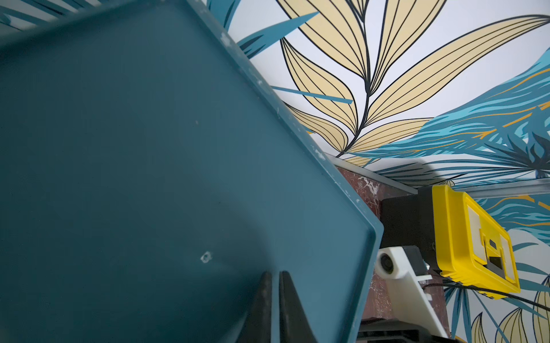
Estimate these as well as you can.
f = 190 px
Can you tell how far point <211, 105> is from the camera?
10.0 cm.
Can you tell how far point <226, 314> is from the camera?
8.3 cm.
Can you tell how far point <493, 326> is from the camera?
57.5 cm.
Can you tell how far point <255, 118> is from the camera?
11.2 cm.
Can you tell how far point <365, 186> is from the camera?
53.2 cm.
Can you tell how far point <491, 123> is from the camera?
35.0 cm.
